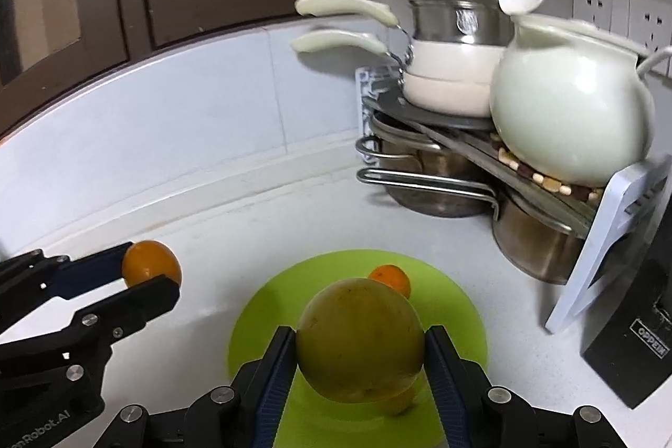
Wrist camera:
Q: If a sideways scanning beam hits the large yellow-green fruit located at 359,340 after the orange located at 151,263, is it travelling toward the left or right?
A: right
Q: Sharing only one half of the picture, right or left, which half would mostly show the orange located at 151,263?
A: left
